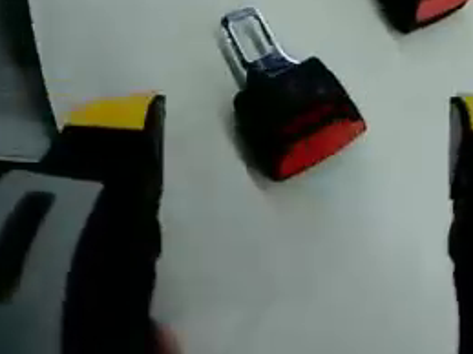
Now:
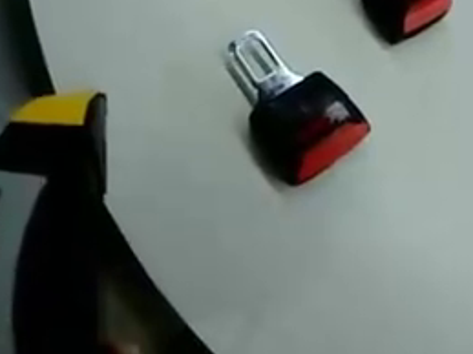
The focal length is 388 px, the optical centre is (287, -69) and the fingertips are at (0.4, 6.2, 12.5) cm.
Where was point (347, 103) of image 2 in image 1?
[342, 95]
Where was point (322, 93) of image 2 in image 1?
[315, 83]
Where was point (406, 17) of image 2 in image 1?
[420, 4]
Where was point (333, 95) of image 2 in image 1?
[327, 86]
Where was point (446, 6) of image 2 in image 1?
out of view
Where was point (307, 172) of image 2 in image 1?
[291, 168]
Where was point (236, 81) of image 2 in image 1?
[227, 60]
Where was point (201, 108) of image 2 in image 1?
[188, 89]
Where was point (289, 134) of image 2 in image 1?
[275, 124]
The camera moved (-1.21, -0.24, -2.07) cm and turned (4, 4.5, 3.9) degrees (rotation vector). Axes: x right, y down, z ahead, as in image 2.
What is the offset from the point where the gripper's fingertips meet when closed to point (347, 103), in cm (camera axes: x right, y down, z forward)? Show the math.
In image 1: (342, 95)
Lens distortion: significant, but it mostly cancels in the depth
With the camera's turn undone = (342, 95) rotated by (-4, -4.5, -3.9) degrees = (325, 123)
Disparity in x = 325 − 347 = -22 px
Pixels from centre = 325 − 287 = 38 px
Depth = (focal length × move right − pixels from centre × move ahead) ÷ disparity = (388 × (-1.21) − 38 × (-2.07)) ÷ (-22) = (-469.48 − (-78.66)) ÷ (-22) = -390.82 ÷ (-22) = 17.8 cm
Right of the camera ≈ 3.0 cm
Down from the camera ≈ 8.5 cm
Offset = (right, down, depth) − fingertips = (3.0, 8.5, 17.8) − (0.4, 6.2, 12.5) = (2.6, 2.3, 5.3) cm
Between the fingers? no
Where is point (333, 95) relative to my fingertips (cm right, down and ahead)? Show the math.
In image 1: (327, 86)
Lens distortion: significant, but it mostly cancels in the depth
With the camera's turn undone = (327, 86) rotated by (-4, -4.5, -3.9) degrees = (309, 115)
Disparity in x = 309 − 333 = -24 px
Pixels from centre = 309 − 287 = 22 px
Depth = (focal length × move right − pixels from centre × move ahead) ÷ disparity = (388 × (-1.21) − 22 × (-2.07)) ÷ (-24) = (-469.48 − (-45.54)) ÷ (-24) = -423.94 ÷ (-24) = 17.7 cm
Right of the camera ≈ 2.3 cm
Down from the camera ≈ 8.1 cm
Offset = (right, down, depth) − fingertips = (2.3, 8.1, 17.7) − (0.4, 6.2, 12.5) = (1.9, 1.9, 5.2) cm
Between the fingers? no
